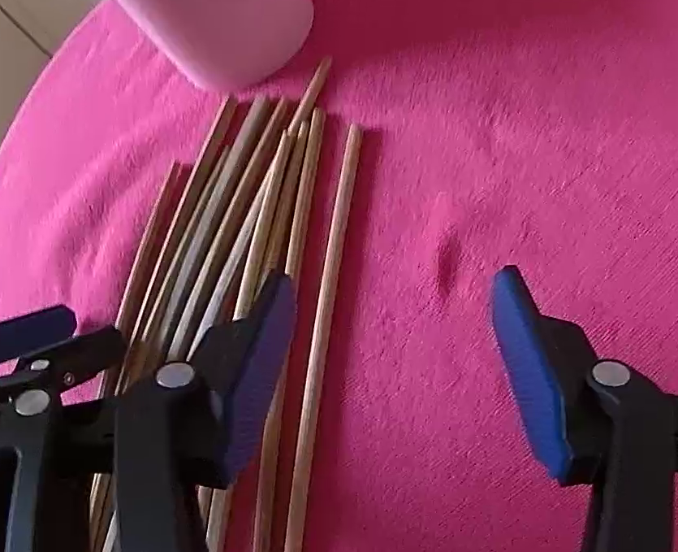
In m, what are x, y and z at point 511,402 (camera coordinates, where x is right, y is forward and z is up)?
(0.056, 0.161, -0.045)

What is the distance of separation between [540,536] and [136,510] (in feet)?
0.450

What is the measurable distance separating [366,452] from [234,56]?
0.598ft

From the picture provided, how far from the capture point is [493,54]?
0.195 metres

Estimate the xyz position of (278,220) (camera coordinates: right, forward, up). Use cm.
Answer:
(-2.5, 20.4, 2.2)

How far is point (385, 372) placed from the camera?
17.8cm

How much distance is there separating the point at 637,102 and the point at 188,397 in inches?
7.47

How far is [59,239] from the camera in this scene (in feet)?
0.841

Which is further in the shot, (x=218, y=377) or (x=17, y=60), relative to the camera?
(x=17, y=60)

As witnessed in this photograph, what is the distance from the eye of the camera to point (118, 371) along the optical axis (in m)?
0.215

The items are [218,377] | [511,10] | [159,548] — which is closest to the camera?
[159,548]

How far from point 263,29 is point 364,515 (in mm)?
210

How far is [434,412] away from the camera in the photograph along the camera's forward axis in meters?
0.169

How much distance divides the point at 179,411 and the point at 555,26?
210mm

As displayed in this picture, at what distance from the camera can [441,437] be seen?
16.6cm

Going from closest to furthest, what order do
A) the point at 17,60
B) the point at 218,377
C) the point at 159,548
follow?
the point at 159,548 → the point at 218,377 → the point at 17,60

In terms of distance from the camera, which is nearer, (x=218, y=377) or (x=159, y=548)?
(x=159, y=548)

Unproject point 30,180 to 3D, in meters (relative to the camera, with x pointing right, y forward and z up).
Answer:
(-0.208, 0.285, 0.050)

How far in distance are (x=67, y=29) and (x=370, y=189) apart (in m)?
1.156

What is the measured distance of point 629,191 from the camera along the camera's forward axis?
0.529 feet

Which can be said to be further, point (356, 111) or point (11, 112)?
point (11, 112)

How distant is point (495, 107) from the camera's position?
0.188 meters

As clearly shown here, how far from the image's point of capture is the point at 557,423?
7.8 centimetres
